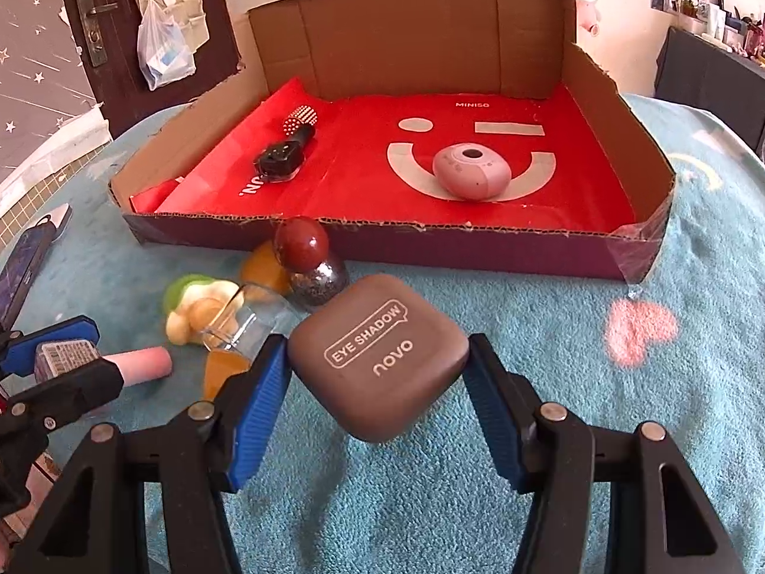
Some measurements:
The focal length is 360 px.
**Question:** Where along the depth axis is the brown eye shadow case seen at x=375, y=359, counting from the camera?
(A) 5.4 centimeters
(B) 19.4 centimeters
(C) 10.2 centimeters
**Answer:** (C) 10.2 centimeters

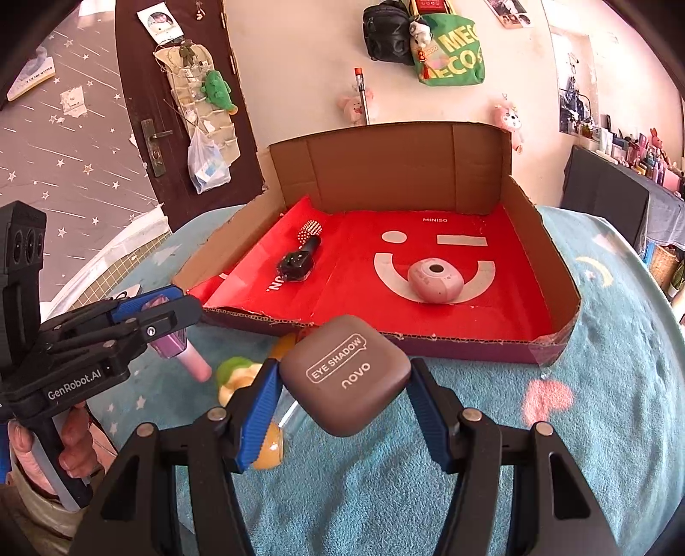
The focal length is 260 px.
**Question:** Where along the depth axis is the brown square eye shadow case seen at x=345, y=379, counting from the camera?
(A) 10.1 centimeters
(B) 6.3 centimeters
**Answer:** (A) 10.1 centimeters

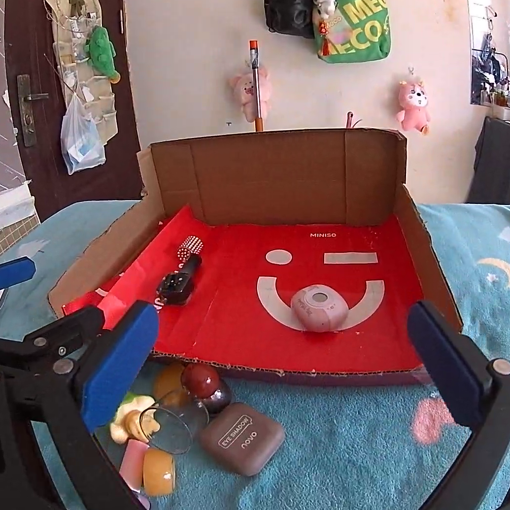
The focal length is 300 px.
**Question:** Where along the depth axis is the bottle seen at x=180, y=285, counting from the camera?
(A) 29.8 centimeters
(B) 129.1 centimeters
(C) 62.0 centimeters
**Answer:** (A) 29.8 centimeters

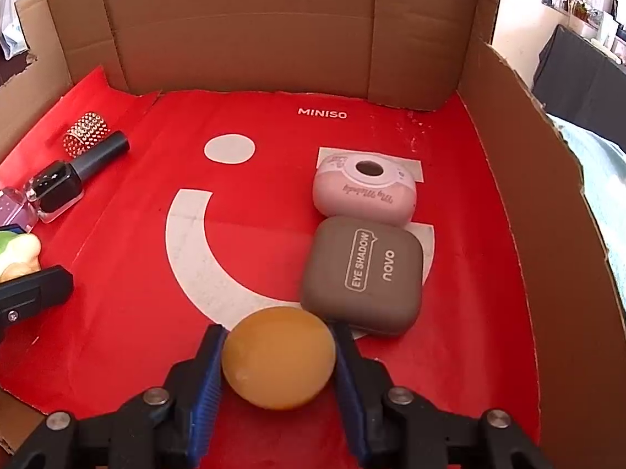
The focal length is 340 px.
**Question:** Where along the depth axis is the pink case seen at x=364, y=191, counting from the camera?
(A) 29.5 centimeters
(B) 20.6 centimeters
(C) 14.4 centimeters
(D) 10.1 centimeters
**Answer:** (C) 14.4 centimeters

